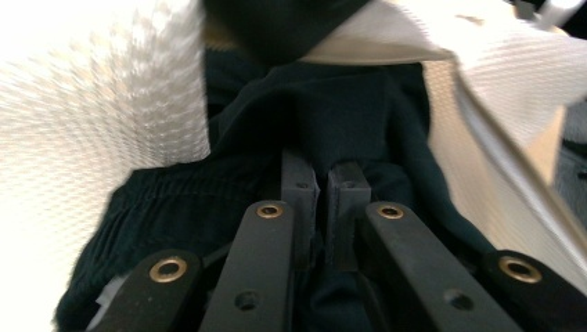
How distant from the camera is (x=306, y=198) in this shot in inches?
3.21

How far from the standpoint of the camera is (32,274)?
0.479 feet

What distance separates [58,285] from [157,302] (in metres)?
0.138

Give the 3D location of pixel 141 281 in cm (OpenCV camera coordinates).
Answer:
(-2.8, 2.2, 5.6)

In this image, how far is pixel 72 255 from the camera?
0.490ft

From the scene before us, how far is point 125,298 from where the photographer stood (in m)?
0.053

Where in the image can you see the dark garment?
(332, 118)

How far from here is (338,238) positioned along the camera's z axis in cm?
8.6

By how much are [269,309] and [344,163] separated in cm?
5.5

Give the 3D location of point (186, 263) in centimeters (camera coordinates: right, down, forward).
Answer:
(-2.1, 1.9, 5.9)

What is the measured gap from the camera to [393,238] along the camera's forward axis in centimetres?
6.4

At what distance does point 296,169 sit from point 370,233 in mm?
30

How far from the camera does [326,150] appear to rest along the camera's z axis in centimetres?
9.2

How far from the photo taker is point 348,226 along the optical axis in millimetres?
83
